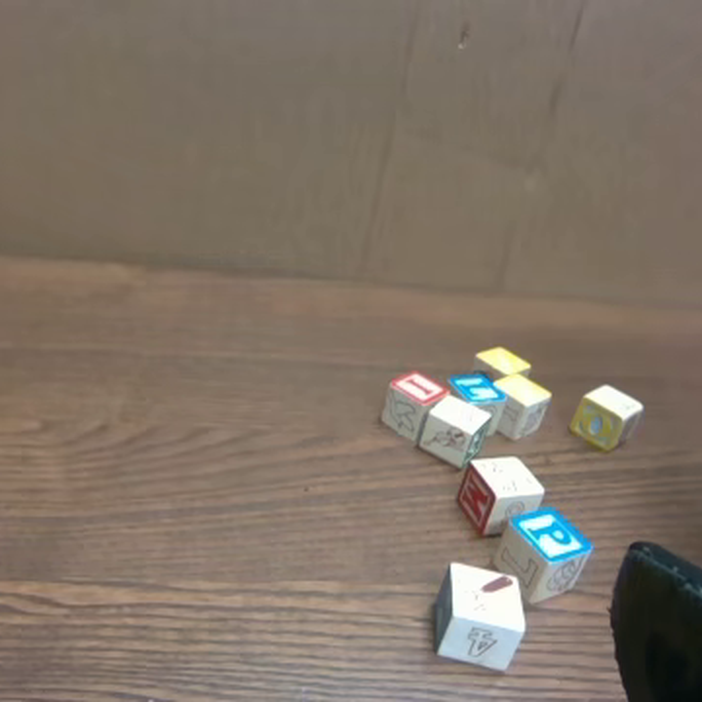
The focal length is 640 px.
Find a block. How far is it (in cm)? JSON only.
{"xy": [480, 624], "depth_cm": 26.3}
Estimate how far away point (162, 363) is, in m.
0.46
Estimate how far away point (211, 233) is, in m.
0.60
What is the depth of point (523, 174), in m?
0.59
